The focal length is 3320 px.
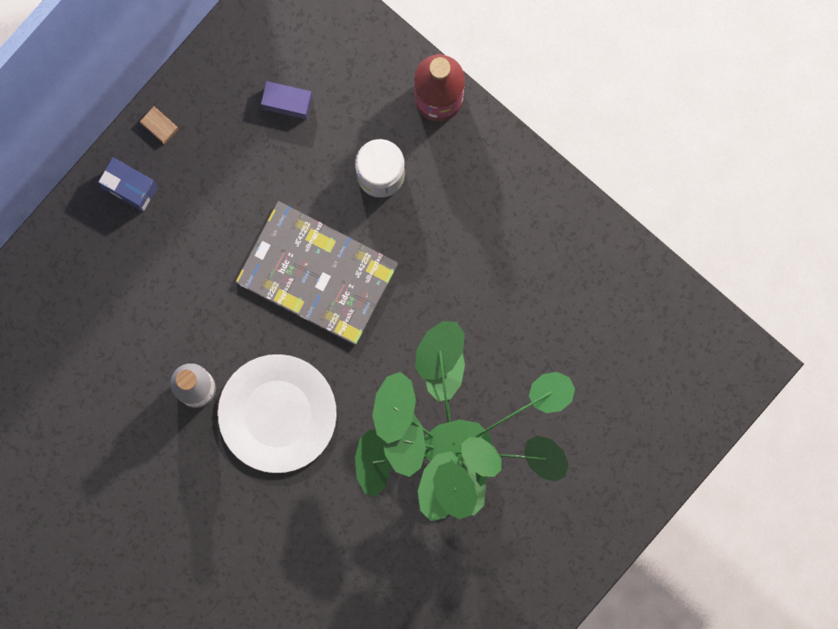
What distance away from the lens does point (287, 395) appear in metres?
5.14

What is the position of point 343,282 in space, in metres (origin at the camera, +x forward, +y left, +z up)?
(5.138, 0.117, 0.050)

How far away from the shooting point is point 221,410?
512.8 centimetres

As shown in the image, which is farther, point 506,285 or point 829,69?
point 829,69

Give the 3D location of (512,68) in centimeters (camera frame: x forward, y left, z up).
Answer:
(595.7, -16.8, 44.2)

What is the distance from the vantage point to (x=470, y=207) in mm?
5170

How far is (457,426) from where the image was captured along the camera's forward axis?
4905mm

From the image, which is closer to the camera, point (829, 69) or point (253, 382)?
point (253, 382)

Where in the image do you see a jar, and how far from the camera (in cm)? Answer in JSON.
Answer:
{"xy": [380, 168], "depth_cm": 502.6}

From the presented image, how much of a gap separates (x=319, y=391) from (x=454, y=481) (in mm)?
438

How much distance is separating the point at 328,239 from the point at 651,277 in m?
0.51

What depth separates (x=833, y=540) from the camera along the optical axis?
5.89 m

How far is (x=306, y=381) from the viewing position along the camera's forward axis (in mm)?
5138

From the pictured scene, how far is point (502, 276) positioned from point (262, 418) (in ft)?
1.42

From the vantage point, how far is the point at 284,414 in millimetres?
5140

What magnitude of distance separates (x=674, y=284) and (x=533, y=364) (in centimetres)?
25.3

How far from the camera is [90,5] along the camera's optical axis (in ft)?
16.12

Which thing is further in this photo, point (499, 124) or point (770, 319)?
point (770, 319)
